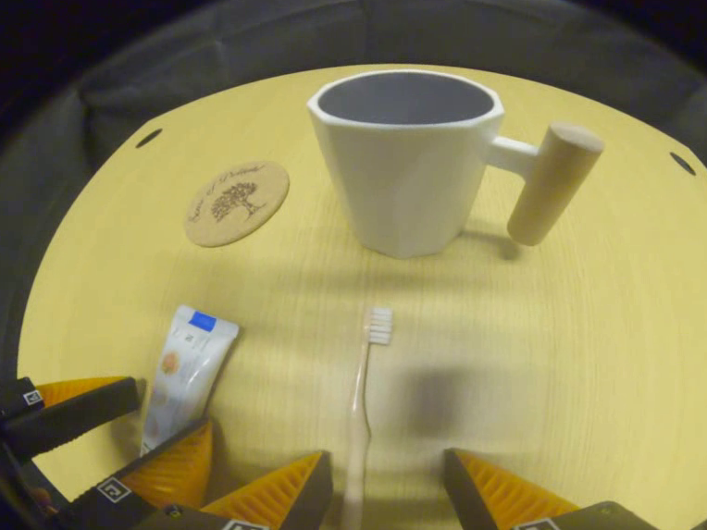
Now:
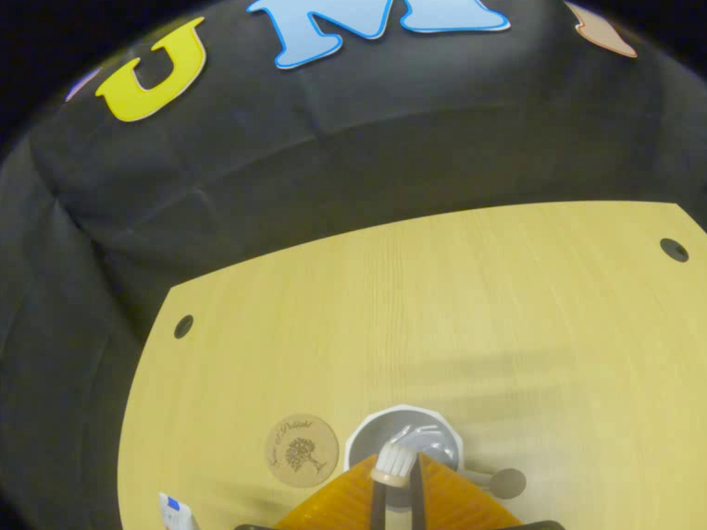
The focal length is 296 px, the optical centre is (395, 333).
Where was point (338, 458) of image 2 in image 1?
[285, 196]
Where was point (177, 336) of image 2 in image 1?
[138, 146]
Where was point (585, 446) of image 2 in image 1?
[614, 250]
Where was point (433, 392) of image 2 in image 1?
hidden
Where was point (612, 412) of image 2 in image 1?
[637, 232]
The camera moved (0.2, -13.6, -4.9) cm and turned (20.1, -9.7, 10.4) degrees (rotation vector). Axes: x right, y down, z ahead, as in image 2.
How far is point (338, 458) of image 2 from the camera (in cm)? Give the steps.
In image 1: (285, 196)
Lens distortion: too large to triangulate
Depth by eye ≈ 22.1 cm
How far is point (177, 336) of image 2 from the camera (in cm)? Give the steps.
In image 1: (138, 146)
Lens distortion: too large to triangulate
Depth by eye ≈ 37.2 cm
